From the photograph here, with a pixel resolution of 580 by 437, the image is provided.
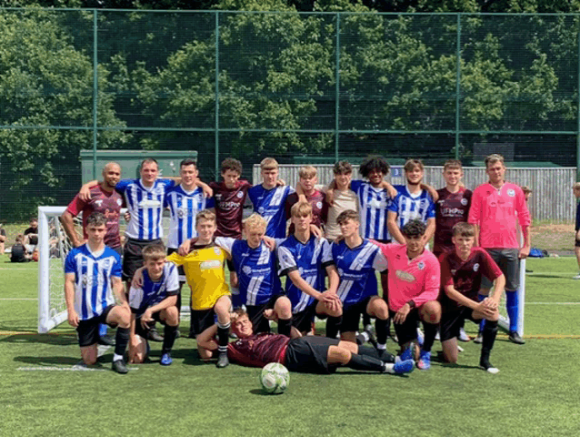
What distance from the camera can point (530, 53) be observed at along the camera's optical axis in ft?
71.9

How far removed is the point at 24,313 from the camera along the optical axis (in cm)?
1077

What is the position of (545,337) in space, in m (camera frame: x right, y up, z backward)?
(2.57, -1.19, -9.26)

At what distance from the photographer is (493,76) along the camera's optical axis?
2200cm

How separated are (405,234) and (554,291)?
6.04m

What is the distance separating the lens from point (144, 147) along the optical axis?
70.6ft

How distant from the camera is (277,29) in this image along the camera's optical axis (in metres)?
21.8

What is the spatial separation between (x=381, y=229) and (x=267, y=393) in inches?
111

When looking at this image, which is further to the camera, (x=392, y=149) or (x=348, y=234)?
(x=392, y=149)

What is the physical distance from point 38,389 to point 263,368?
1.70 metres

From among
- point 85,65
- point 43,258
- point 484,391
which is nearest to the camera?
point 484,391

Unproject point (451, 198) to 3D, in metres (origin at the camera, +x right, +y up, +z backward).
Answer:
(1.59, 0.20, -9.05)

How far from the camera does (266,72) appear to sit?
70.4 ft

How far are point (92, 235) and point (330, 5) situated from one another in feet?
73.6

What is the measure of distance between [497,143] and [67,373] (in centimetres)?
1611

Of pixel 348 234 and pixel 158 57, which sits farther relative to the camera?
pixel 158 57

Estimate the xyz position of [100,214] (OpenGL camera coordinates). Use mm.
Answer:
(-1615, 35, -7848)

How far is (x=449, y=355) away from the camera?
7941 millimetres

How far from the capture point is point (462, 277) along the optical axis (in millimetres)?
8008

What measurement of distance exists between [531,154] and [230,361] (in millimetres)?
15497

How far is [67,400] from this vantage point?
657 cm

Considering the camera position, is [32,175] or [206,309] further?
[32,175]

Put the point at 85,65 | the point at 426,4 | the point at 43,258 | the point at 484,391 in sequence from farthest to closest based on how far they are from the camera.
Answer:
the point at 426,4 → the point at 85,65 → the point at 43,258 → the point at 484,391
